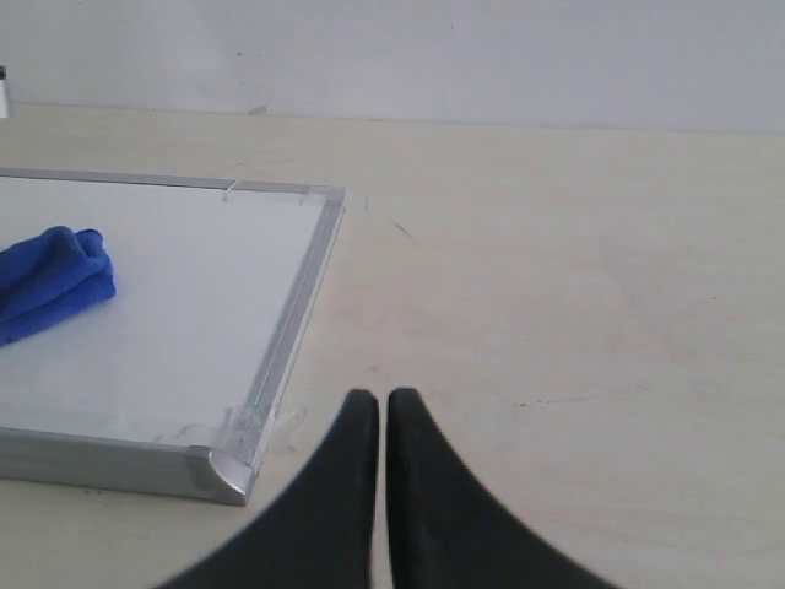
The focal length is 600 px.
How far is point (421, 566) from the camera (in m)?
0.062
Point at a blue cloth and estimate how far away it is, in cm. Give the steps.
Position in the image: (55, 275)
Endpoints: (28, 241), (63, 318)
Apparent size = √((63 - 28)² + (318 - 241)²) = 85 px
True size ≈ 5.8 cm
Depth = focal length · true size / apparent size = 600 · 5.8 / 85 = 40.9 cm
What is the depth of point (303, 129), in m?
0.644
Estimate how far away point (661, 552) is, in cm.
26.9
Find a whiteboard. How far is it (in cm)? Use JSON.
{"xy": [173, 368], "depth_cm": 35.1}
